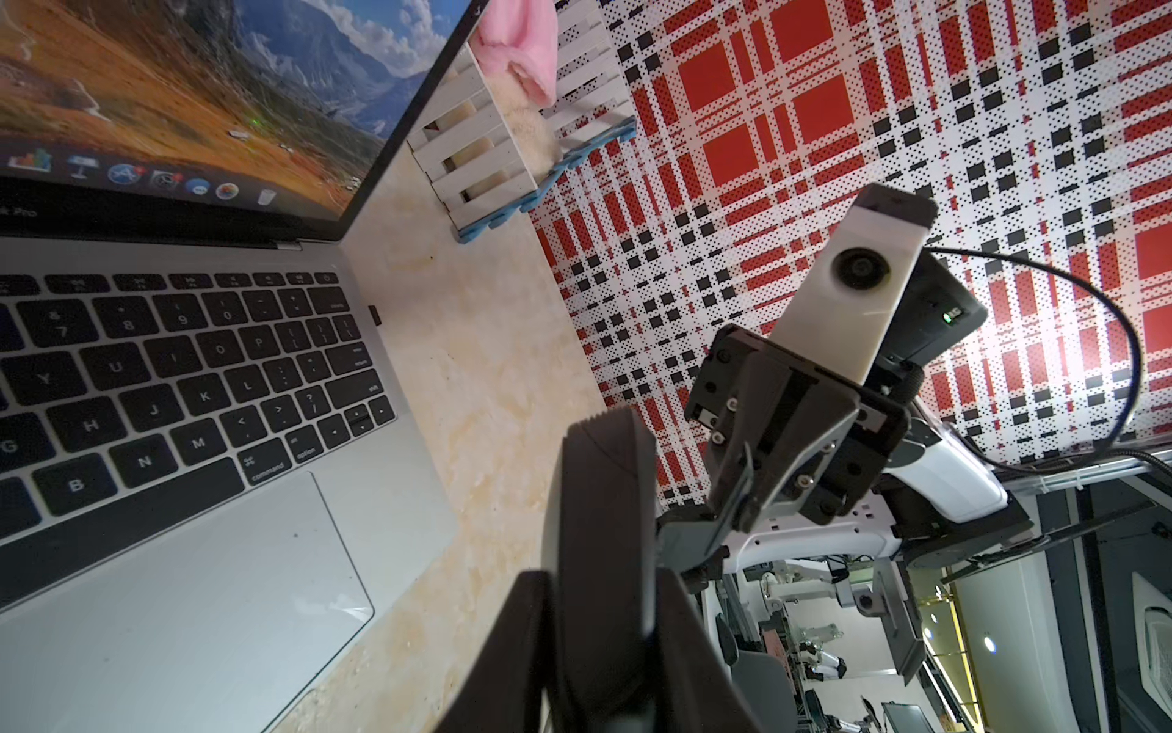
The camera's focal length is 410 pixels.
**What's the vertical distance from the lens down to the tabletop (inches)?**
9.1

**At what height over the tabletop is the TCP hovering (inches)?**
7.3

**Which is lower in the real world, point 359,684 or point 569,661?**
point 359,684

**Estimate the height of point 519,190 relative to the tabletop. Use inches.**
3.3

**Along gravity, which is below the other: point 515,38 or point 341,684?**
point 341,684

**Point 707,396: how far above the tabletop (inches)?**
8.2

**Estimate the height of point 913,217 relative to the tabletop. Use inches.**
12.4

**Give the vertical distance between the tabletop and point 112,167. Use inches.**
1.4

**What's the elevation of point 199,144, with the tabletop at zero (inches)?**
2.1

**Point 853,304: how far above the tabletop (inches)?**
11.3

